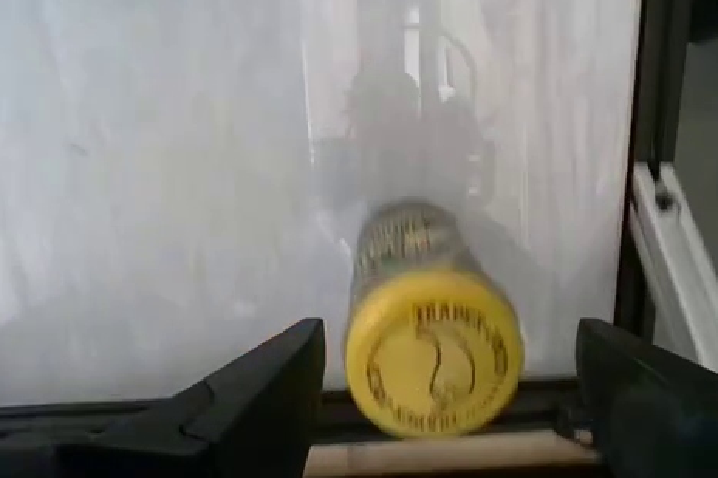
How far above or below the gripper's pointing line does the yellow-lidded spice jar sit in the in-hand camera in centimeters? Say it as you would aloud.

one centimetre down

